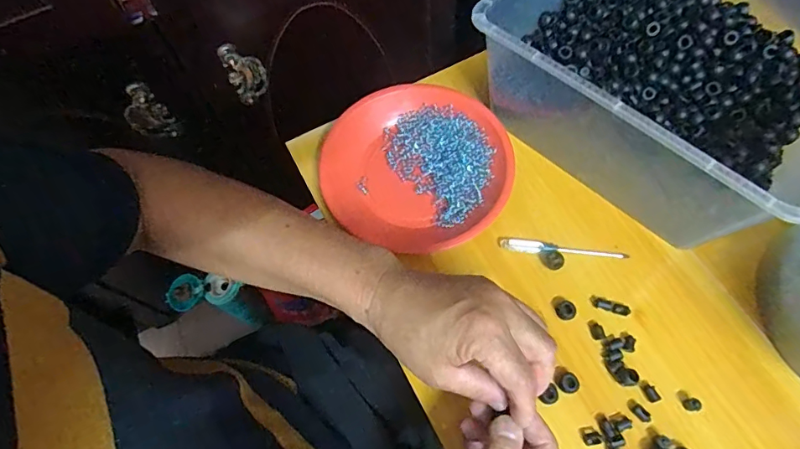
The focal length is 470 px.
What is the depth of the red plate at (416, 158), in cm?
49.4
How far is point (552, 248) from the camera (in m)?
0.454
